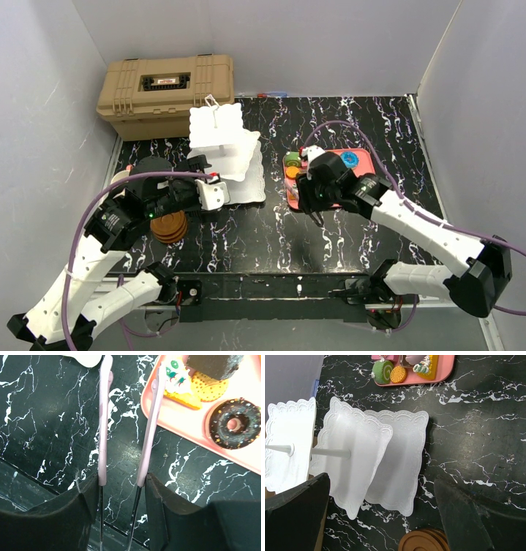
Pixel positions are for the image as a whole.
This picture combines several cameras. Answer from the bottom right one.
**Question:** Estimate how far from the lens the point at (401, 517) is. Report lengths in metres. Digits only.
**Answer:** 0.45

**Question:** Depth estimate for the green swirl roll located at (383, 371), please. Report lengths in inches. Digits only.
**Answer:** 18

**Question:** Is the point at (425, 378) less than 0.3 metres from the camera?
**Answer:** no

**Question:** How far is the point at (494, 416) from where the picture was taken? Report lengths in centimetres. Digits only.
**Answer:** 37

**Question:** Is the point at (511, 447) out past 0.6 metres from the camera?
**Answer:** no

